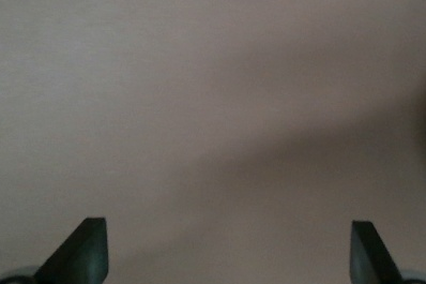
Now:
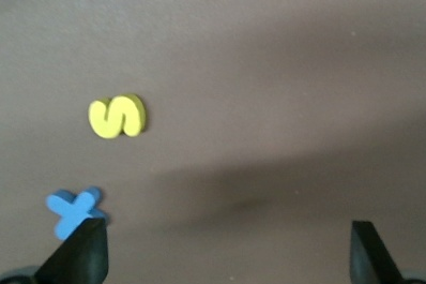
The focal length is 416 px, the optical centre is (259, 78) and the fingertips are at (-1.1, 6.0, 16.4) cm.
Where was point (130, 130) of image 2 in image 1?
out of view
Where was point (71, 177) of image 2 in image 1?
out of view
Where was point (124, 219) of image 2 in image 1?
out of view
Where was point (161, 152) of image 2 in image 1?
[0, 159]
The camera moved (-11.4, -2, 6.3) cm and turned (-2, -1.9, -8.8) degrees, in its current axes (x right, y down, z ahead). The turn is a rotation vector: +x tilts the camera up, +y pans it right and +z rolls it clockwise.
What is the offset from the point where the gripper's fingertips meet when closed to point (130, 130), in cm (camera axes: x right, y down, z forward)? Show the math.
Same point in image 1: out of view, so can't triangulate
Depth by eye ~ 19.7 cm
Right of the camera = (x - centre x) * depth / focal length = (130 - 259) * 19.7 / 416 = -6.1 cm
Down from the camera = (y - centre y) * depth / focal length = (130 - 78) * 19.7 / 416 = 2.5 cm
Offset = (right, down, depth) - fingertips = (-6.1, 2.5, 19.7) - (-1.1, 6.0, 16.4) = (-5.0, -3.5, 3.3) cm
If I closed now, would that point be between the fingertips? no
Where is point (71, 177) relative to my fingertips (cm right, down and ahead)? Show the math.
Same point in image 1: out of view, so can't triangulate
Depth by eye ~ 21.0 cm
Right of the camera = (x - centre x) * depth / focal length = (71 - 259) * 21.0 / 416 = -9.5 cm
Down from the camera = (y - centre y) * depth / focal length = (177 - 78) * 21.0 / 416 = 5.0 cm
Offset = (right, down, depth) - fingertips = (-9.5, 5.0, 21.0) - (-1.1, 6.0, 16.4) = (-8.4, -1.0, 4.6) cm
If I closed now, would that point be between the fingertips? no
